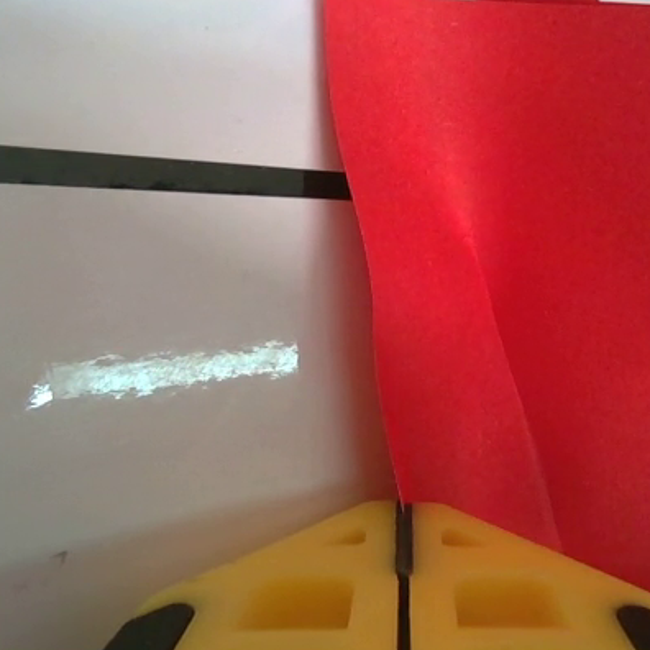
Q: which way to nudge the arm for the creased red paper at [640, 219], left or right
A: Right.
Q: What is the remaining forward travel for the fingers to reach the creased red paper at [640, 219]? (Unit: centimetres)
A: Estimated 3.1 centimetres.
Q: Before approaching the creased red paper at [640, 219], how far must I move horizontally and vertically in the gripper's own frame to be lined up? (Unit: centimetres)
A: It's 3.8 centimetres right and 3.7 centimetres up.
